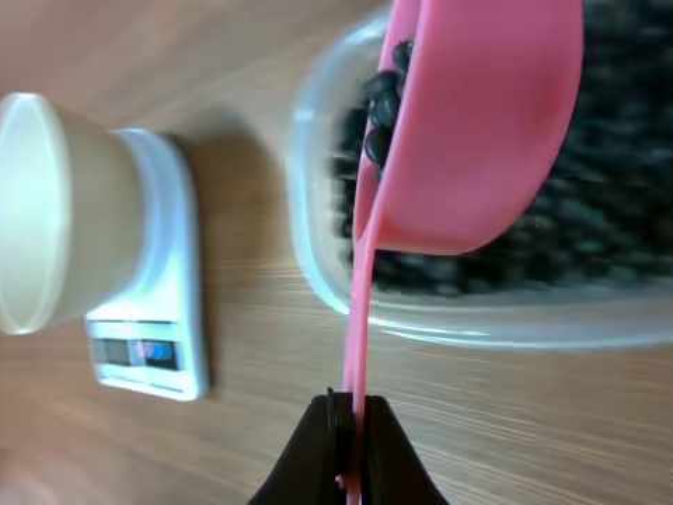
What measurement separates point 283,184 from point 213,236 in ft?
0.272

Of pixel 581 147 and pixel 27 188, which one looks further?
pixel 27 188

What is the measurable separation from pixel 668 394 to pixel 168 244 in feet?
1.027

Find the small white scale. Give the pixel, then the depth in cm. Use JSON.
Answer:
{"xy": [167, 316], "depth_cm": 35.1}

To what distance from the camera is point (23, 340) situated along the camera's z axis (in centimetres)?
62.6

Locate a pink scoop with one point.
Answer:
(476,119)

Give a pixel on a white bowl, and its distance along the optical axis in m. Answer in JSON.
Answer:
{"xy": [41, 211], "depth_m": 0.394}

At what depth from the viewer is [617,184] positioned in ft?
0.476

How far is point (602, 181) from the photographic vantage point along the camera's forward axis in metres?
0.148

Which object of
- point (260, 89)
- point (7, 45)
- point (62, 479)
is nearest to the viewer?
point (260, 89)

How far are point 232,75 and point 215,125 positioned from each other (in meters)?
0.039

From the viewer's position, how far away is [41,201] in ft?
1.288

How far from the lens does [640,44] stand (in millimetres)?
139

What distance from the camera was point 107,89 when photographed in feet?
1.519

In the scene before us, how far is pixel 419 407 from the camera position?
9.37 inches

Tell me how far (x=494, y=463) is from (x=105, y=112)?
0.466 m

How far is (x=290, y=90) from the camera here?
29.7 cm

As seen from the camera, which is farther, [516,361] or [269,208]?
[269,208]

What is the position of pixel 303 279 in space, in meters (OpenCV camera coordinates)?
(-0.021, 0.017, 0.291)

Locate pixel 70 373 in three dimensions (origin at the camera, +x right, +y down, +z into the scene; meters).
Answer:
(-0.302, 0.138, 0.524)
